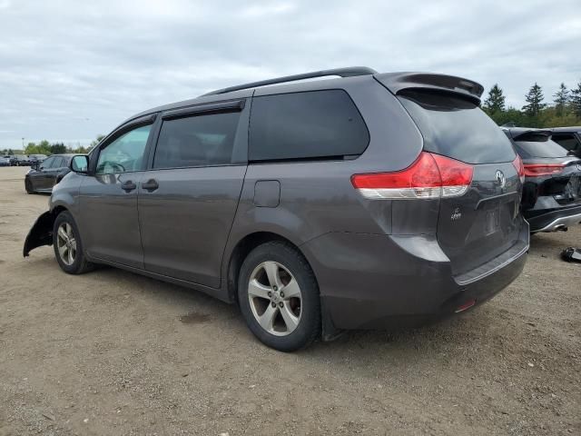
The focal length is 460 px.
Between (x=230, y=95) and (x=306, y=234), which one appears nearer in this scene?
(x=306, y=234)

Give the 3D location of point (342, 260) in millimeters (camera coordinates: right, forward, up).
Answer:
(307, 2730, -248)

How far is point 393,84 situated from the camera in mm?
2805

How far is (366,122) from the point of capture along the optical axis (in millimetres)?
2766

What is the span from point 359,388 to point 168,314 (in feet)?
6.29

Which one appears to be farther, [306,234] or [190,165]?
[190,165]

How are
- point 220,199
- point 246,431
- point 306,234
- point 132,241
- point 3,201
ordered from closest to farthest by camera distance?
point 246,431
point 306,234
point 220,199
point 132,241
point 3,201

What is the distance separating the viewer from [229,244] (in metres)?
3.39

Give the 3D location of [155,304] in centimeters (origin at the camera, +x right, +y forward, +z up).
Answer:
(-123, 424, -79)

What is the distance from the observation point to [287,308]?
309 cm

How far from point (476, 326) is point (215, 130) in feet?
8.26

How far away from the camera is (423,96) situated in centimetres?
291

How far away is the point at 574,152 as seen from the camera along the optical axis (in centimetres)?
712

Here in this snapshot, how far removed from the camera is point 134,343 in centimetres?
340

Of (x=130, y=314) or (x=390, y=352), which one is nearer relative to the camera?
(x=390, y=352)

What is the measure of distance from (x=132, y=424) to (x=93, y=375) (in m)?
0.66

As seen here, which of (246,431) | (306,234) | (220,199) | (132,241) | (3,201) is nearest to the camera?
(246,431)

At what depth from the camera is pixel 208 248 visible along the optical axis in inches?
141

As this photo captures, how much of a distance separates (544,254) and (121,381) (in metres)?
5.24

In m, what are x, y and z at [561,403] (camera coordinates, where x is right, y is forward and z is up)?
(1.48, 2.53, -1.01)

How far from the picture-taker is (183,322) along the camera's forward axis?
149 inches

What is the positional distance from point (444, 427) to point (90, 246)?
3.90m

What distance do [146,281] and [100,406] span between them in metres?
2.45
